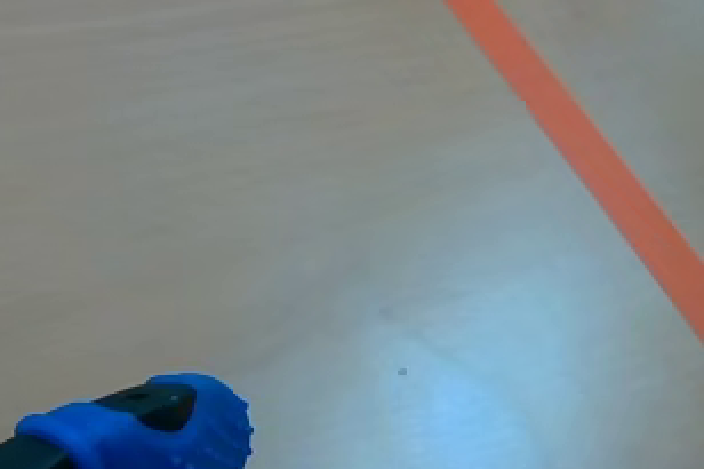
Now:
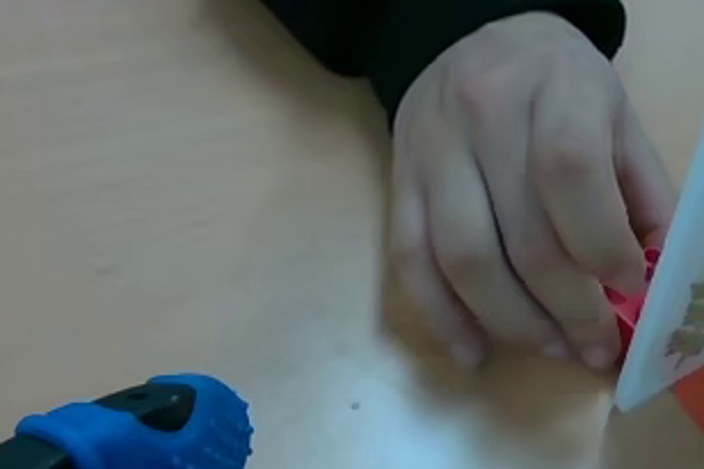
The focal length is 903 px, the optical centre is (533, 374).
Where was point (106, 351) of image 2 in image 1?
[155, 309]
